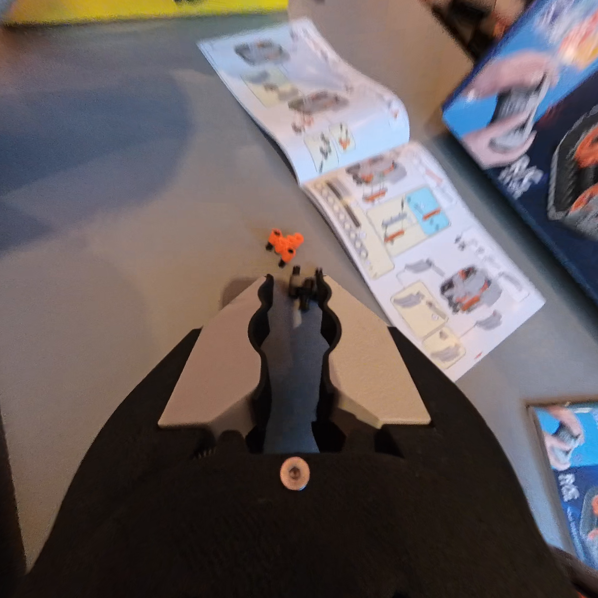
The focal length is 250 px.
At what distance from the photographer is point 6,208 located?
0.165m

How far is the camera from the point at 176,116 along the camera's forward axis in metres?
0.210

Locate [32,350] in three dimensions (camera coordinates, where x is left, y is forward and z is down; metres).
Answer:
(0.152, 0.143, 0.030)

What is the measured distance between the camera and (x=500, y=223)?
0.227 m

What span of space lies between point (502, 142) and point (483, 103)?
0.035 meters

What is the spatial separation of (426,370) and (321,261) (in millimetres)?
125

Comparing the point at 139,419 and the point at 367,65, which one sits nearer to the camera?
the point at 139,419

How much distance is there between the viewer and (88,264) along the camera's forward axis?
162 mm

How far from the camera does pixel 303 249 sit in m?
0.190

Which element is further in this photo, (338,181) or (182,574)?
(338,181)

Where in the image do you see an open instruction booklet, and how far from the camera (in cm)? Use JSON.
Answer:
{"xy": [404, 226], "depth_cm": 20.3}

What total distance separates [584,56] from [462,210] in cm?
10.5

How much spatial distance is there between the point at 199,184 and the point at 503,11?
19.67 inches

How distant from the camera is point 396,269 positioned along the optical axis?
193 mm

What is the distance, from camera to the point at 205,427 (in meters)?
0.063

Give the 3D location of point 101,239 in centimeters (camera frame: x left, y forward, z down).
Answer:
(13.3, 16.9, -4.0)

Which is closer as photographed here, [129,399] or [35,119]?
[129,399]

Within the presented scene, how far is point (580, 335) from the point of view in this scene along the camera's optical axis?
0.203 meters
